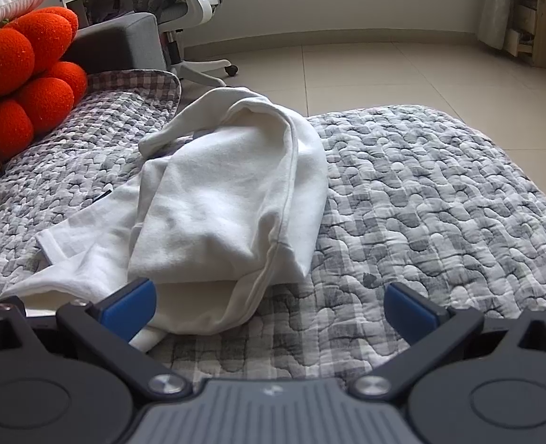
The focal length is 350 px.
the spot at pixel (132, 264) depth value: 8.3 inches
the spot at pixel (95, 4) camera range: 57.2 inches
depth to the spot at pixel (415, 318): 3.9 inches
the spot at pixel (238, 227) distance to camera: 9.1 inches
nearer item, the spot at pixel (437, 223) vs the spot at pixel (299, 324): the spot at pixel (299, 324)
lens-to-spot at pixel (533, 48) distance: 59.3 inches
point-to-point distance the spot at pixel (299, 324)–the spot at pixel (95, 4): 78.7 inches
